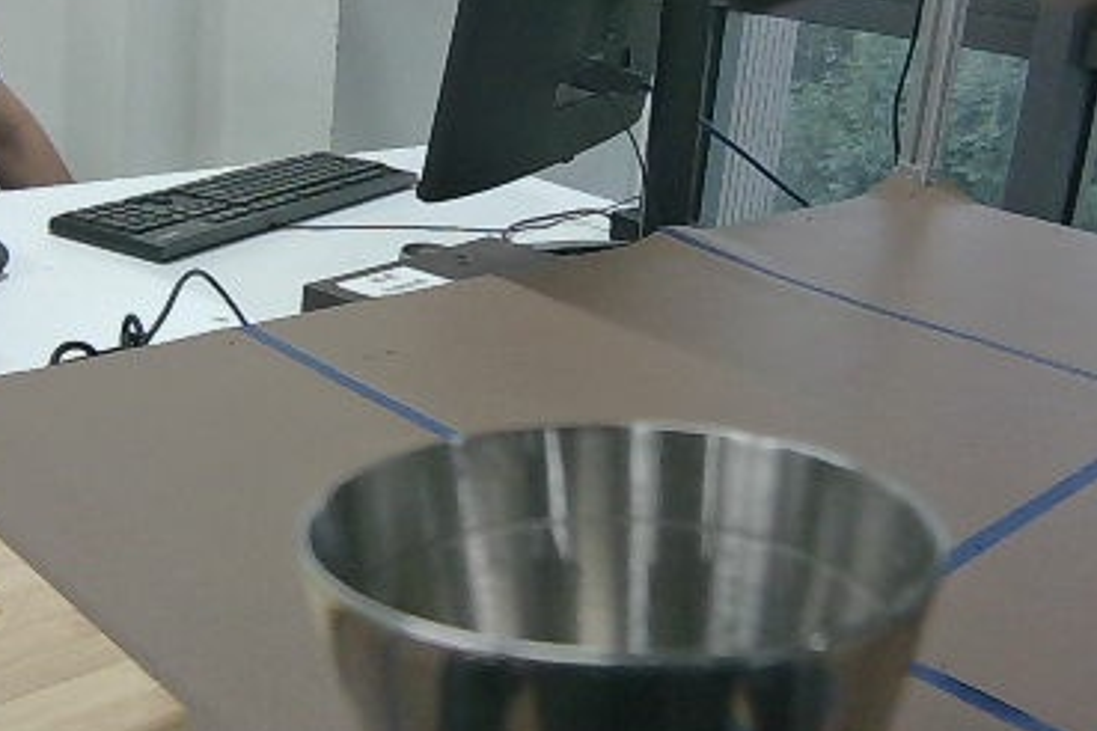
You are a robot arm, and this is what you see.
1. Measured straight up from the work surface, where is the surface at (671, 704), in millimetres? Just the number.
164
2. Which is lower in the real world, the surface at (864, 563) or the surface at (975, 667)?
surface at (975, 667)
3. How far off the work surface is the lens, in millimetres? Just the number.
271
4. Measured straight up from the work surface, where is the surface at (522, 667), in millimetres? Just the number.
165
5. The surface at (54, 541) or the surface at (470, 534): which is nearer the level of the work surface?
surface at (54, 541)
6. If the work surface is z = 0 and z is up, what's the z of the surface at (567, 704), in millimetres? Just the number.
161
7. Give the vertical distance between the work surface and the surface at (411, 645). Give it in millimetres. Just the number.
162
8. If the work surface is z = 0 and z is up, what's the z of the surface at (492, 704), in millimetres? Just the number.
158
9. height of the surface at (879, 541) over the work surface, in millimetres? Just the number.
167
